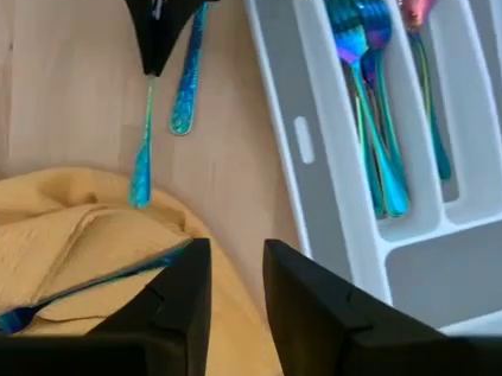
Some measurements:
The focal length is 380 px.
Viewing this photo the right way up, on which side of the blue patterned handle seen at (183, 114) does the fork seen at (6, 324) appear: right or left?
Answer:
Left.
For someone standing across from the camera and looking straight back at it, is the fork seen at (6, 324) to the right or left of the blue patterned handle seen at (183, 114)?
Answer:
Right.
